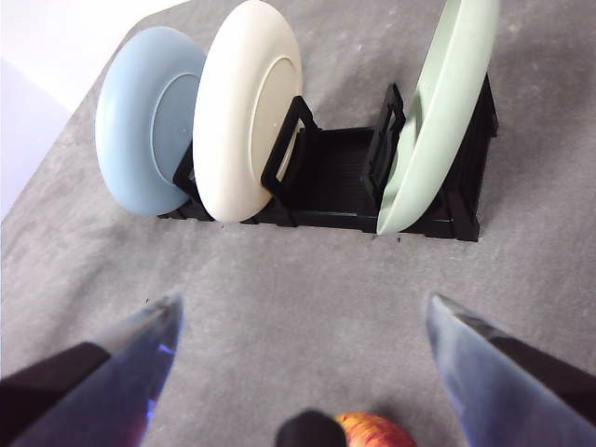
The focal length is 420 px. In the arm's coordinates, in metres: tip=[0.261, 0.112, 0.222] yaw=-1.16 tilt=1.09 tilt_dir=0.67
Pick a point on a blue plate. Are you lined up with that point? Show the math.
Blue plate: pixel (140, 121)
Spot straight below the gripper: (437, 436)
Error right in the picture ~ -0.197 m
Error up in the picture ~ 0.253 m
Picture right, in the arm's axes = (cos(yaw), sin(yaw)) = (cos(-1.16), sin(-1.16)) = (0.399, -0.917)
Picture up, in the arm's axes = (-sin(yaw), cos(yaw)) = (0.917, 0.399)
Move = error right * picture right + error up * picture up = -0.197 * (0.399, -0.917) + 0.253 * (0.917, 0.399) = (0.153, 0.282) m
New position = tip + move = (0.261, 0.112) + (0.153, 0.282) = (0.414, 0.394) m
Distance to move = sqrt(0.153**2 + 0.282**2) = 0.321 m
Lined up (within 0.02 m)? 0.321 >= 0.02, so no
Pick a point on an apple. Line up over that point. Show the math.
Apple: pixel (376, 430)
Spot straight below the gripper: (437, 436)
Error right in the picture ~ -0.024 m
Error up in the picture ~ -0.006 m
Picture right, in the arm's axes = (cos(yaw), sin(yaw)) = (cos(-1.16), sin(-1.16)) = (0.399, -0.917)
Picture up, in the arm's axes = (-sin(yaw), cos(yaw)) = (0.917, 0.399)
Move = error right * picture right + error up * picture up = -0.024 * (0.399, -0.917) + (-0.006) * (0.917, 0.399) = (-0.015, 0.020) m
New position = tip + move = (0.261, 0.112) + (-0.015, 0.020) = (0.246, 0.132) m
Distance to move = sqrt((-0.015)**2 + 0.020**2) = 0.025 m
Lined up already (within 0.02 m)? 0.025 >= 0.02, so no
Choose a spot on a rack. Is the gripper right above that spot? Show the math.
Rack: pixel (335, 177)
Spot straight below the gripper: (437, 436)
Error right in the picture ~ -0.055 m
Error up in the picture ~ 0.247 m
Picture right, in the arm's axes = (cos(yaw), sin(yaw)) = (cos(-1.16), sin(-1.16)) = (0.399, -0.917)
Picture up, in the arm's axes = (-sin(yaw), cos(yaw)) = (0.917, 0.399)
Move = error right * picture right + error up * picture up = -0.055 * (0.399, -0.917) + 0.247 * (0.917, 0.399) = (0.205, 0.149) m
New position = tip + move = (0.261, 0.112) + (0.205, 0.149) = (0.466, 0.261) m
Distance to move = sqrt(0.205**2 + 0.149**2) = 0.253 m
Lined up (within 0.02 m)? 0.253 >= 0.02, so no
